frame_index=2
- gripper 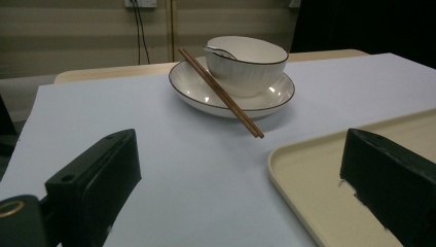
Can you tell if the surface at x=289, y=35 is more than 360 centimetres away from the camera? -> No
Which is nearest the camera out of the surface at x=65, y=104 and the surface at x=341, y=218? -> surface at x=341, y=218
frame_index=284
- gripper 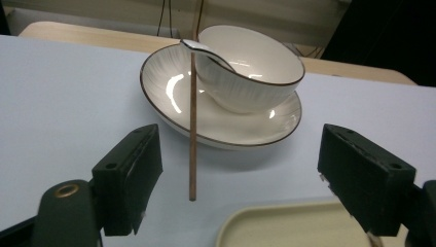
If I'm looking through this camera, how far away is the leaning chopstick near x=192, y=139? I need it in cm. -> 17.6
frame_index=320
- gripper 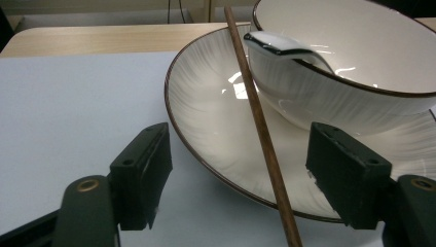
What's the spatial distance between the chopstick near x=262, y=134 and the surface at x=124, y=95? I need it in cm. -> 11.9
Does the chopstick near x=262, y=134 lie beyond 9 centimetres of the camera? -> Yes
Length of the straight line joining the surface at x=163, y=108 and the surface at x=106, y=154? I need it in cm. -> 5.3
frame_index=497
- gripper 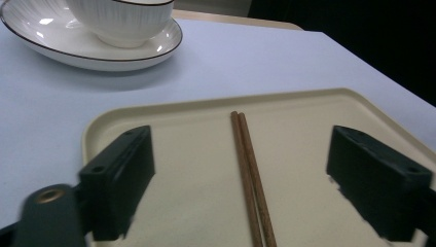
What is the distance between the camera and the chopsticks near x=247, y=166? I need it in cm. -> 19.5
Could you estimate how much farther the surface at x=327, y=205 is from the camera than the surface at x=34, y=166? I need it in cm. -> 4.2
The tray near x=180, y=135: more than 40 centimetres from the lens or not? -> No
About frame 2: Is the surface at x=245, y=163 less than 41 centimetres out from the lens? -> Yes
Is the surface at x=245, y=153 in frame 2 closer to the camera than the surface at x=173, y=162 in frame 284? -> No
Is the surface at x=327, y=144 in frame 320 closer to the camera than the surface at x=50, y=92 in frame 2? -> Yes
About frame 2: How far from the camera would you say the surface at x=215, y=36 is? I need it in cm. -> 158.6
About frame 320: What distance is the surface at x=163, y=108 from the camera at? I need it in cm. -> 17.3
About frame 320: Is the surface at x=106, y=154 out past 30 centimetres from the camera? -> No
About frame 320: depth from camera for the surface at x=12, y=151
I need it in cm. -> 13.9
